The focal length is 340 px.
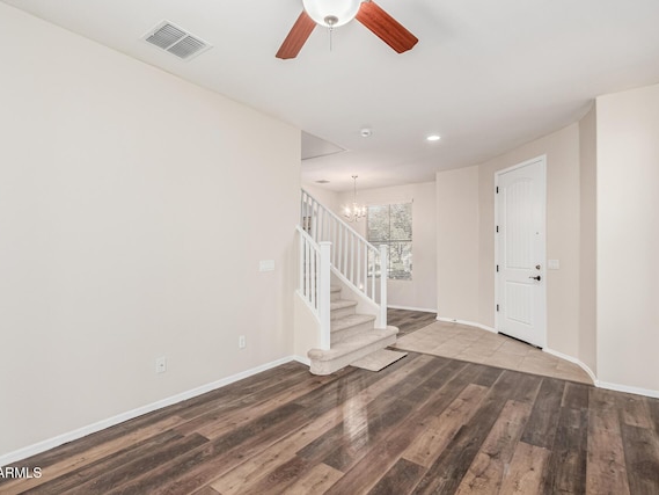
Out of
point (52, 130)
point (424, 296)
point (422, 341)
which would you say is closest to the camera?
point (52, 130)

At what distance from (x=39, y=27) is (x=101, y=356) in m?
2.25

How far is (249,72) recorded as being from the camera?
9.35 ft

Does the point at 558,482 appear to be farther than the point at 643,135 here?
No

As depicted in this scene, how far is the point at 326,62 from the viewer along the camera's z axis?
2.67 m

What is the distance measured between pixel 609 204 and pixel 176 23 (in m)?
3.89

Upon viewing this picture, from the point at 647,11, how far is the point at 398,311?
590 cm

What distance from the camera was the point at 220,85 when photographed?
3.08m

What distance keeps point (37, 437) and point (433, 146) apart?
498cm

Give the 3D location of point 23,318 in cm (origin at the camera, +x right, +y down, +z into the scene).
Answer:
(-193, 45, 215)

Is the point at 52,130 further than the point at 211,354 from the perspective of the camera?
No

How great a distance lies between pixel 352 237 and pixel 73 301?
3.81 m

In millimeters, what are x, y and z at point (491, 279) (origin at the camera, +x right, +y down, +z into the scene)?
(2595, 518, 5440)

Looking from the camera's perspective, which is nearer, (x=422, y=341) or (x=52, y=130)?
(x=52, y=130)

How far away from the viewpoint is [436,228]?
22.9ft

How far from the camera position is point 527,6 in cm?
206

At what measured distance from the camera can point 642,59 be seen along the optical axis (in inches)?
103

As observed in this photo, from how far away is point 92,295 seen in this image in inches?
95.9

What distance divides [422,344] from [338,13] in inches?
163

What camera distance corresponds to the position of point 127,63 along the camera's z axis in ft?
8.68

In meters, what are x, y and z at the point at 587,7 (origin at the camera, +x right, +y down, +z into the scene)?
(1.57, -1.46, 2.07)

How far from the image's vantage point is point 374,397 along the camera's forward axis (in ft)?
9.94

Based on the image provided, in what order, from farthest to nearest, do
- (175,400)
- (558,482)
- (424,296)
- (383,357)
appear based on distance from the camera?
(424,296) > (383,357) > (175,400) > (558,482)
